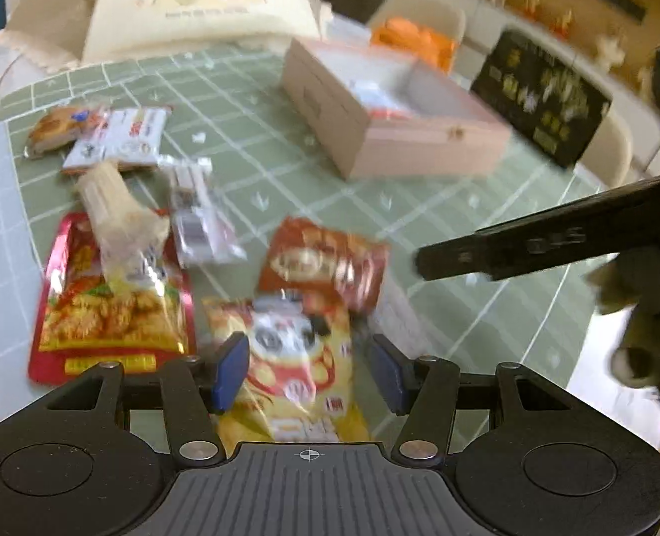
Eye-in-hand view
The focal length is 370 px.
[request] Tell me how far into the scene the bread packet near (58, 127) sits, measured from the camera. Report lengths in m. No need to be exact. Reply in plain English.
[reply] The image puts the bread packet near (58, 127) at a depth of 0.24 metres.
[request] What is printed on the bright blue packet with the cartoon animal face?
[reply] The packet with the cartoon animal face is mostly yellow, not bright blue.
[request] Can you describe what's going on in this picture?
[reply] A black gripper is held over a table covered with a green checked cloth, where several colourful food packets are scattered. A pale pink open box and a dark sign stand further back, and another dark gripper or arm reaches in from the right.
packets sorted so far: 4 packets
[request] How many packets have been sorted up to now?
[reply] So far, 4 packets have been sorted.
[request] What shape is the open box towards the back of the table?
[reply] Rectangular, with straight sides
